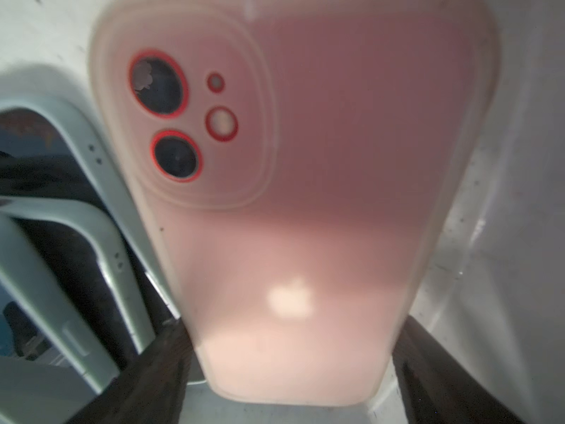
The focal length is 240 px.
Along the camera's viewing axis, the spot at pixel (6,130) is 76 mm out.
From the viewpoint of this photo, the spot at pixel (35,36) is 63 mm away.
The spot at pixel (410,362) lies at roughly 86 mm from the camera.
